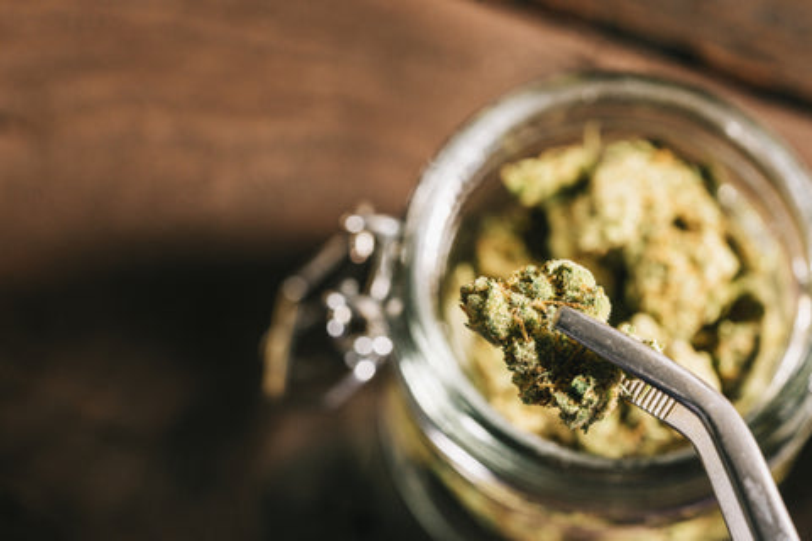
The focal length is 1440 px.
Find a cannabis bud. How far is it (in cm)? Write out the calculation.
Location: (542, 344)
Opposite edges: (506, 279), (601, 418)
Span in the image = √((601 - 506)² + (418 - 279)²) = 168 px
Real span ≈ 2.6 cm
Distance from the camera = focal length · real span / span in the image = 1440 · 2.6 / 168 = 22.3 cm
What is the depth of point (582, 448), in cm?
25.9
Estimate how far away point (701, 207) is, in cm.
27.8
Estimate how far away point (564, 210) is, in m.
0.281
